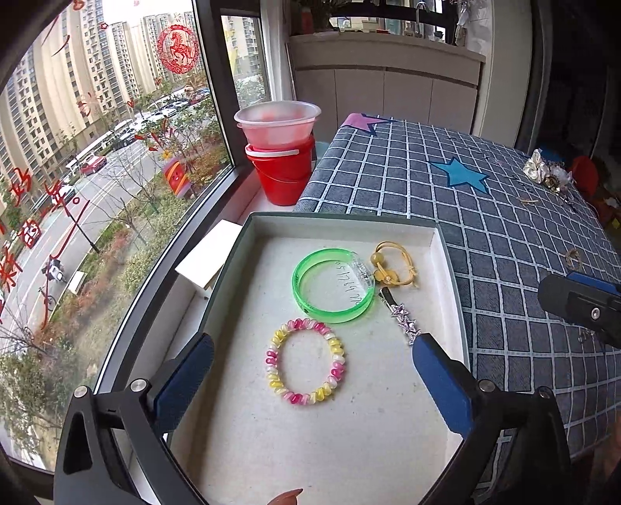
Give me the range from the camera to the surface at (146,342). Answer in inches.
Maybe 25.4 inches.
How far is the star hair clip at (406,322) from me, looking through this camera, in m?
Around 0.194 meters.
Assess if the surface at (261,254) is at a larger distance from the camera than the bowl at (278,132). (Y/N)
N
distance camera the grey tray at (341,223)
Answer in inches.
Looks like 9.8 inches.
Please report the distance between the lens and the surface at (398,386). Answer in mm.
The surface at (398,386) sits about 161 millimeters away.
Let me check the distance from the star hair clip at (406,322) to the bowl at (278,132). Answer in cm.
Roughly 93.2 centimeters in a straight line.
